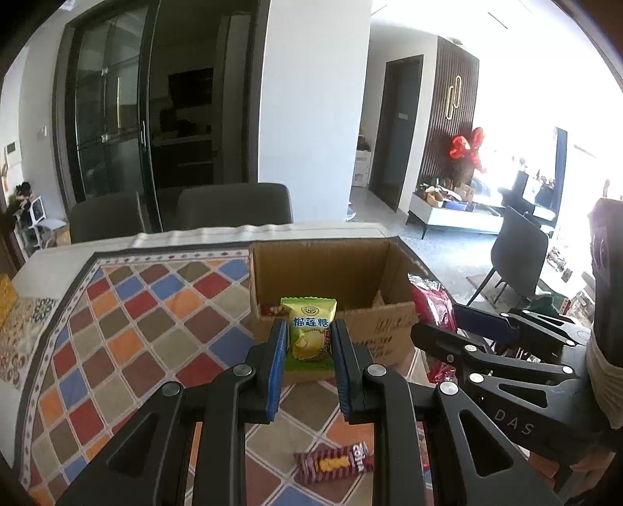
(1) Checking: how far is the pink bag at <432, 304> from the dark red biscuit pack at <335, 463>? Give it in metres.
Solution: 0.234m or so.
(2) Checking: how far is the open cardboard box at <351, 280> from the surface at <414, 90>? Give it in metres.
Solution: 2.994m or so.
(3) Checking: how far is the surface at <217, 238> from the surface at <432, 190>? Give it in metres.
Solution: 2.221m or so.
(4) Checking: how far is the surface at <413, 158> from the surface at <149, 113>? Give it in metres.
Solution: 2.564m or so.
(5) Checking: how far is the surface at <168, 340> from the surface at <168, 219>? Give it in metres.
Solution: 2.186m or so.
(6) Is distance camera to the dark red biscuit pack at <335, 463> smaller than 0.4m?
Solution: yes
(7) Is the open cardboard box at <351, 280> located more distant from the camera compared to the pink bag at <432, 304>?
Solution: yes
